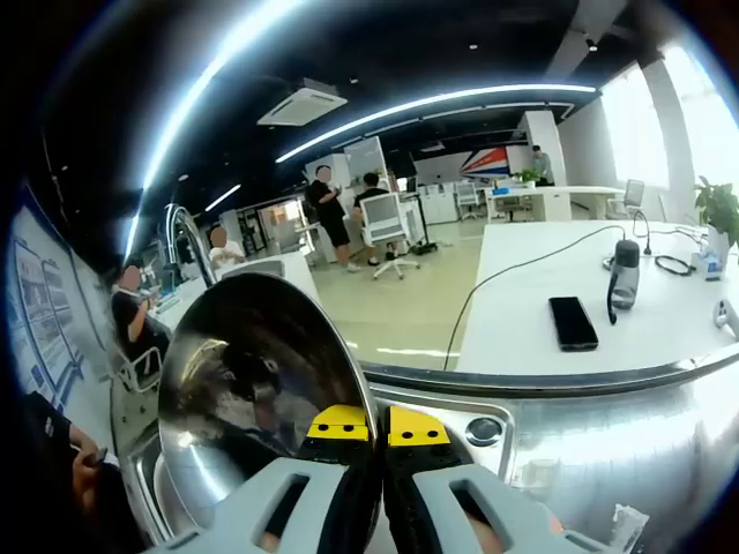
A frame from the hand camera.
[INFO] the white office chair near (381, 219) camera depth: 2.71 m
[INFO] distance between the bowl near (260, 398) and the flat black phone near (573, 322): 0.47 m
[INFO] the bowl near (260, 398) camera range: 0.17 m
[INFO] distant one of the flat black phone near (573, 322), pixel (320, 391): the flat black phone near (573, 322)
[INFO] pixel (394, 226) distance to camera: 2.74 m
